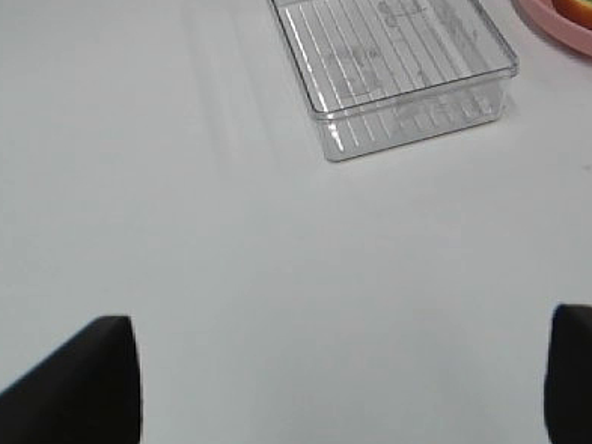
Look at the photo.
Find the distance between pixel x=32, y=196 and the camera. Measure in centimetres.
The depth is 48.5cm.
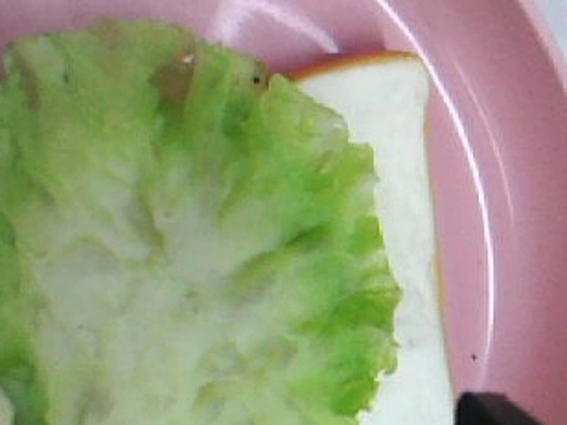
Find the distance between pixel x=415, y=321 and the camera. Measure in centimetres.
The depth is 20.7cm.
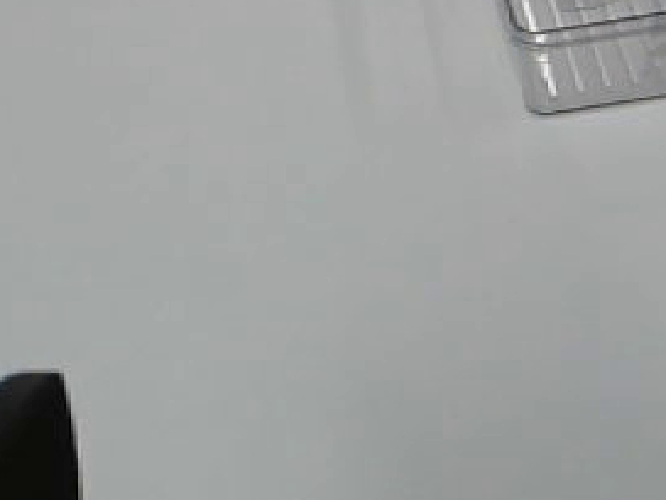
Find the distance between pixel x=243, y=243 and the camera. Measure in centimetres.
The depth is 45.0cm.
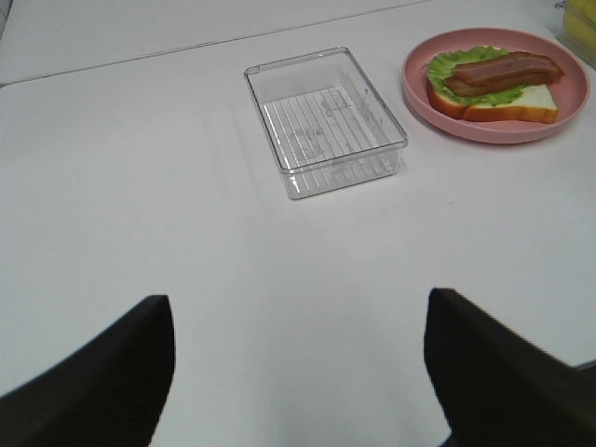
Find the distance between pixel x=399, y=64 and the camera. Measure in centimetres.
The depth is 62.7cm.
